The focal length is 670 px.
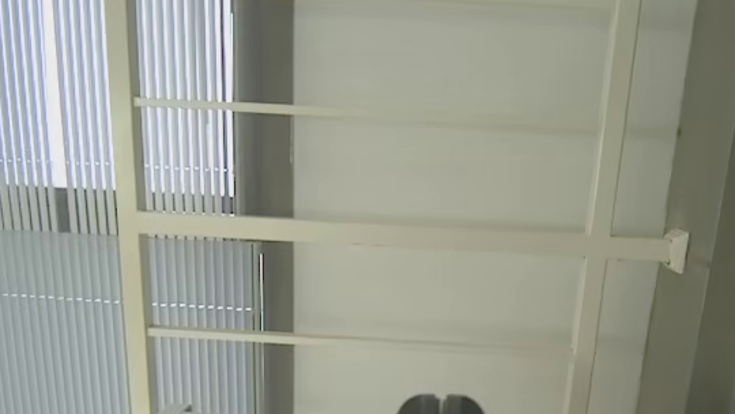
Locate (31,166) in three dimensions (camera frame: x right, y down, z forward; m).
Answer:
(-0.562, -0.064, 1.191)

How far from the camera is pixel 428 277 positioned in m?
1.121

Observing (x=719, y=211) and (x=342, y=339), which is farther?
(x=342, y=339)

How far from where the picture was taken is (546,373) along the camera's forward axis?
3.667 feet

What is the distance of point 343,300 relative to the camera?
1143 millimetres

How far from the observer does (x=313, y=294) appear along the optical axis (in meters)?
1.146

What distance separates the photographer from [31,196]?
1198 millimetres

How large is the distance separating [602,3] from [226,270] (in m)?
0.728

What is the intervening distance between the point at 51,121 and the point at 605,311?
0.978 metres

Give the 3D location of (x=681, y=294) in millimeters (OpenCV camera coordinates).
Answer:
(509, 140, 1052)

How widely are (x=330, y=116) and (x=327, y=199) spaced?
134 millimetres

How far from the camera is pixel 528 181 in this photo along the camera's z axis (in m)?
1.091

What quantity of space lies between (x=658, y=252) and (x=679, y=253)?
0.040 metres

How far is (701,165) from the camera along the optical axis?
1.070 m

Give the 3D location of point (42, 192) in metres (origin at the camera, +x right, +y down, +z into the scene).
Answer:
(-0.549, -0.021, 1.194)

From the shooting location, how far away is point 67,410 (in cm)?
126.1

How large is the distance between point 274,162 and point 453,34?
34.7 centimetres

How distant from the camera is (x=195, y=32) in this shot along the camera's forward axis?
109.6cm

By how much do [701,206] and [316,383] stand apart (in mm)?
708

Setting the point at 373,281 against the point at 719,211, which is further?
the point at 373,281
